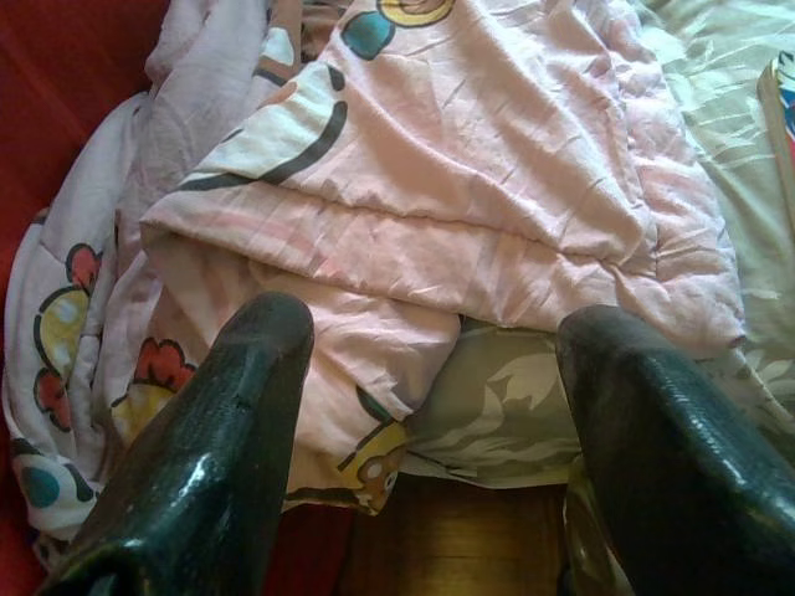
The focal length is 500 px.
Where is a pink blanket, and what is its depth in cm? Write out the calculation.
Position in the image: (473, 158)
Edge pixels: (12, 279), (719, 215)
Apparent span = √((719 − 12)² + (279 − 215)²) = 710 px
Physical span ≈ 46.5 cm
Distance = focal length × physical span / apparent span = 500 × 46.5 / 710 = 32.7 cm
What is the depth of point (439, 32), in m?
0.35
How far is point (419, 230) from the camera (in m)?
0.31
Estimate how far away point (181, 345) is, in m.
0.32
